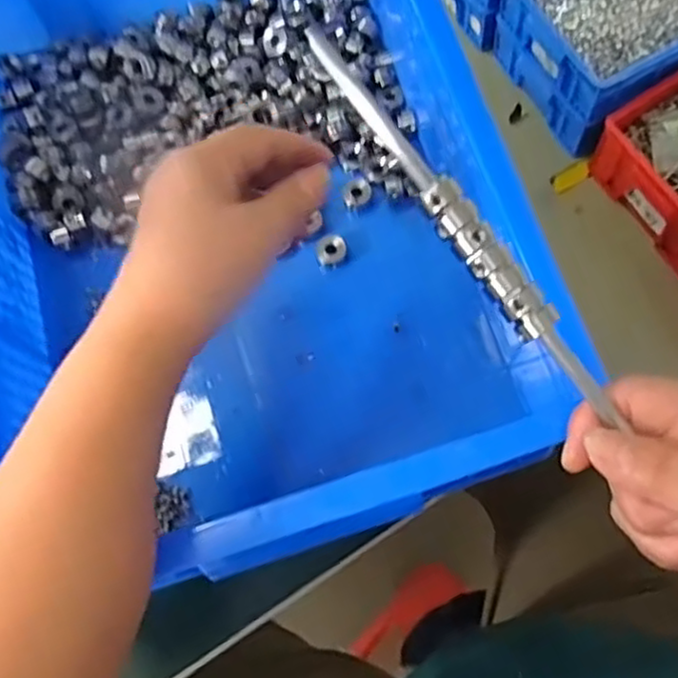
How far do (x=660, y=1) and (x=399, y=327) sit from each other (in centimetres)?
119.2

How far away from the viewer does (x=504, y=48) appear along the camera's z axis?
1.405m

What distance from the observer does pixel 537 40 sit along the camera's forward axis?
129.1cm

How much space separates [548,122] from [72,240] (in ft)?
3.773

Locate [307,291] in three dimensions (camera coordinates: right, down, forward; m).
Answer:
(-0.019, -0.030, 0.459)

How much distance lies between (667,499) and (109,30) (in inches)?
18.78

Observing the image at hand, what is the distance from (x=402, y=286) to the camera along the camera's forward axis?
45.1 cm

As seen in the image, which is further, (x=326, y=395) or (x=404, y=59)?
(x=404, y=59)

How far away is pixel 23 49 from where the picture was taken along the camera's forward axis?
0.538 meters

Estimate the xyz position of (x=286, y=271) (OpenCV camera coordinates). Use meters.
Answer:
(-0.033, -0.044, 0.467)

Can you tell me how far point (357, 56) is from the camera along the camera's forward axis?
0.498m

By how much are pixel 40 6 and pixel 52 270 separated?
179mm

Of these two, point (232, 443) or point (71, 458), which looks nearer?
point (71, 458)

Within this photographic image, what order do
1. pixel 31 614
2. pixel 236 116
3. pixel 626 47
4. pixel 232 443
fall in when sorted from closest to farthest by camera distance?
pixel 31 614, pixel 232 443, pixel 236 116, pixel 626 47

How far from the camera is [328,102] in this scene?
0.489 meters

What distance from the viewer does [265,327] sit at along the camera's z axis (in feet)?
1.468

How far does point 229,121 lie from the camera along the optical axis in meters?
0.484

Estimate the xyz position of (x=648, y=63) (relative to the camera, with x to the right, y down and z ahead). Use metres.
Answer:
(0.571, -0.506, 1.254)

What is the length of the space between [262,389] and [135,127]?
0.664 ft

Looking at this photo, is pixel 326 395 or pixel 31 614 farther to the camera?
pixel 326 395

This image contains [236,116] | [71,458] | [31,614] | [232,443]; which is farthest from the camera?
[236,116]

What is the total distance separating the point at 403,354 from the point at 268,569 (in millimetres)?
149

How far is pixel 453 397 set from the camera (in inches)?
16.76
